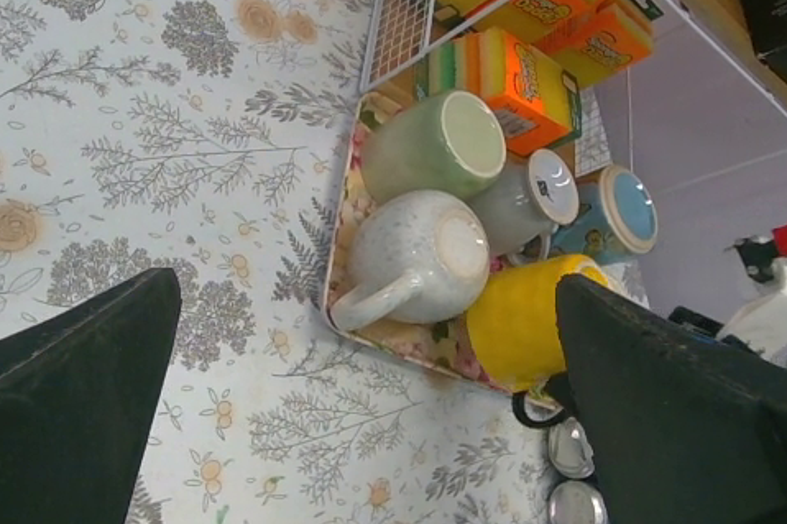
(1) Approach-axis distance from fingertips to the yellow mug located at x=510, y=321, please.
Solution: 15.1 centimetres
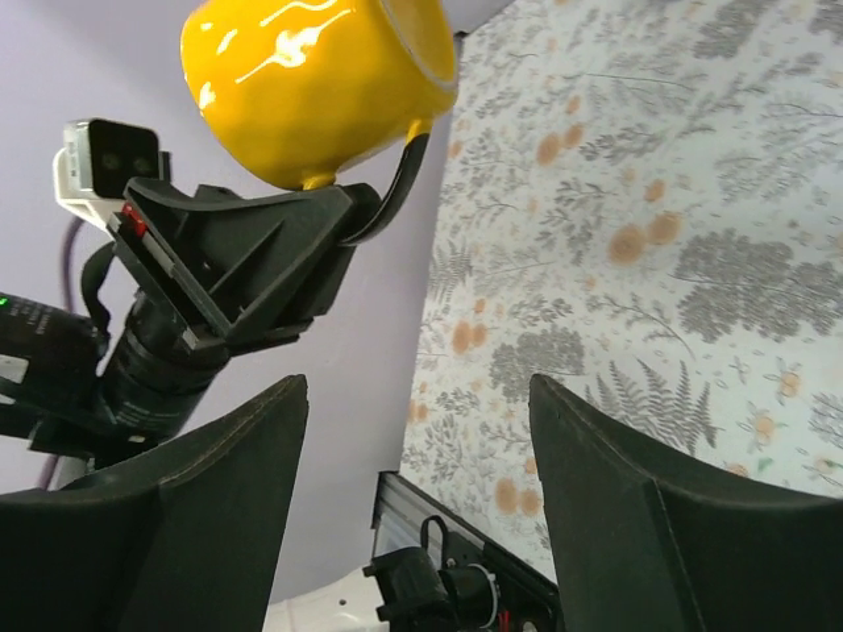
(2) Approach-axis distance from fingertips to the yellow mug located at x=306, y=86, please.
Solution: 11.1 centimetres
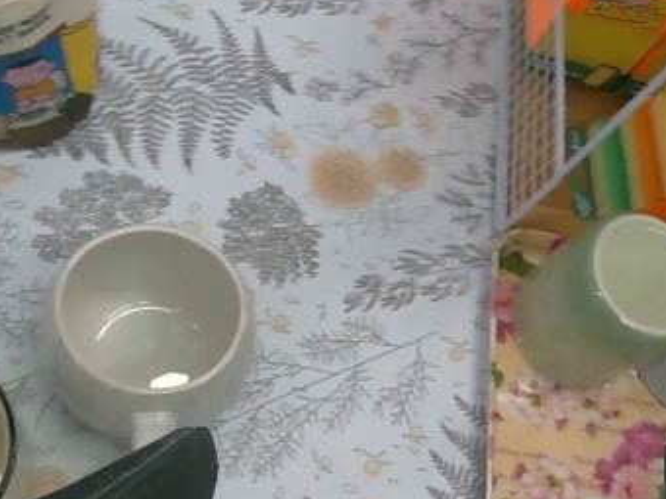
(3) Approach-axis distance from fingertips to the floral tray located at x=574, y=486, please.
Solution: 15.8 centimetres
